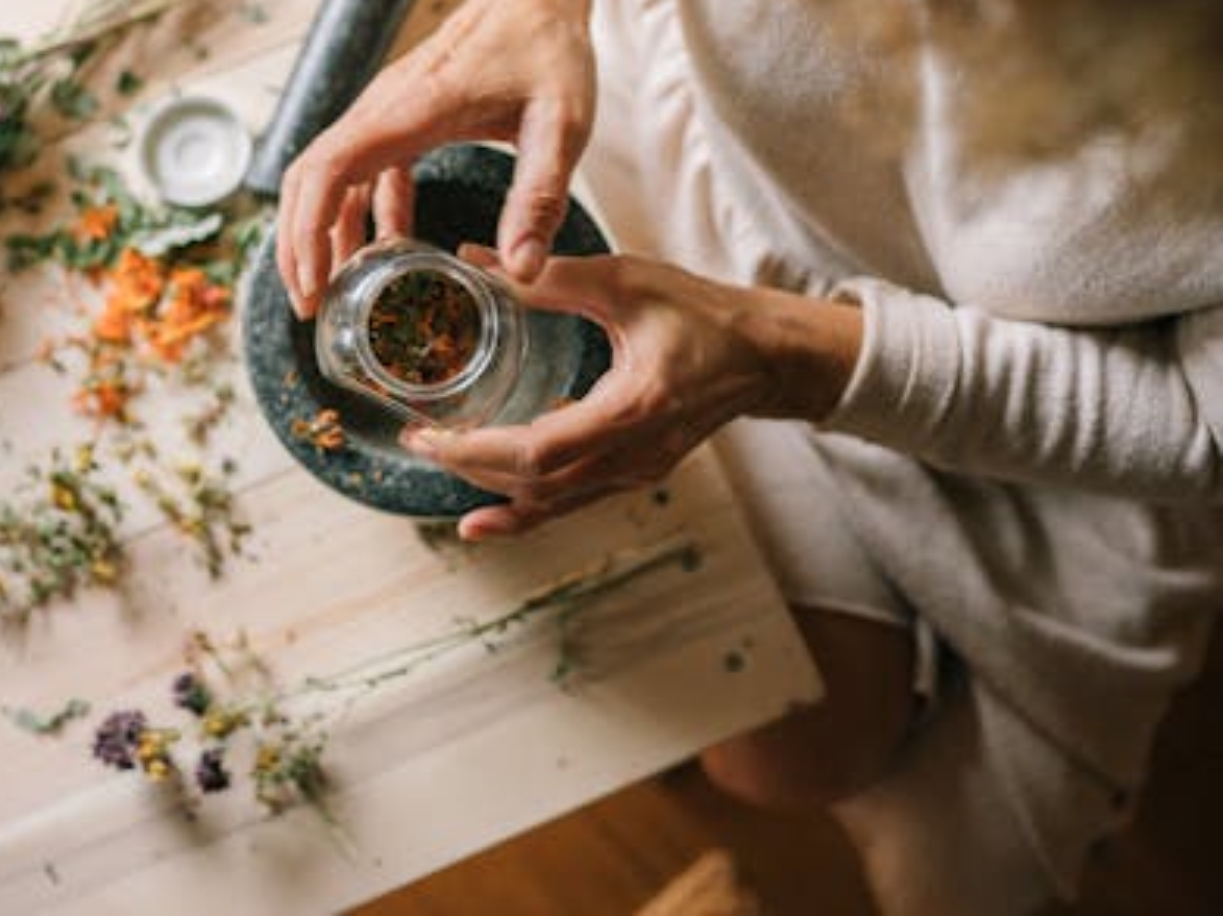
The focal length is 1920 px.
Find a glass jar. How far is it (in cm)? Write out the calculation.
Location: (426, 336)
Edges: (329, 286), (545, 398)
Apparent span = sqrt((545 - 329)^2 + (398 - 286)^2) = 243 px
True span ≈ 9.5 cm
Depth = focal length * true span / apparent span = 1920 * 9.5 / 243 = 75.1 cm
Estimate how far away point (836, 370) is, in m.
0.754
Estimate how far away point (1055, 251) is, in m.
0.709
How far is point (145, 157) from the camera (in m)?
0.877
